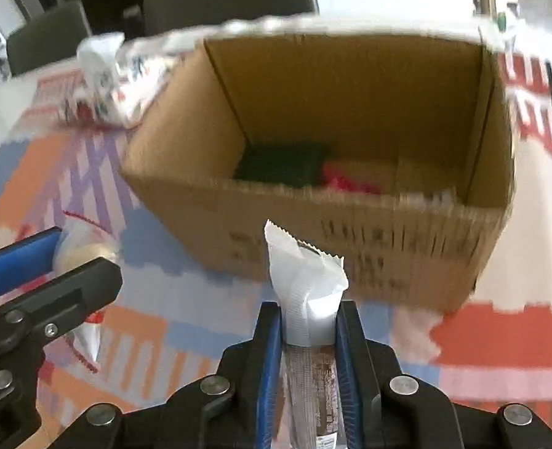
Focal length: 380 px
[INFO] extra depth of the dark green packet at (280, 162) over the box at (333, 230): 0.162 meters.
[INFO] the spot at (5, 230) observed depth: 0.478 meters.
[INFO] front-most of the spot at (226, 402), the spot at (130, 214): The spot at (226, 402).
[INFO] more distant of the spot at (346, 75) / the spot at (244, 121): The spot at (244, 121).
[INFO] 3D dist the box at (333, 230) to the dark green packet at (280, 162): 0.176 meters.
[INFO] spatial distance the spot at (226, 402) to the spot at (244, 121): 0.322 meters.
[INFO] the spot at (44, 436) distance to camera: 0.293 meters.
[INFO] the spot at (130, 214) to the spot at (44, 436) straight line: 0.271 meters.
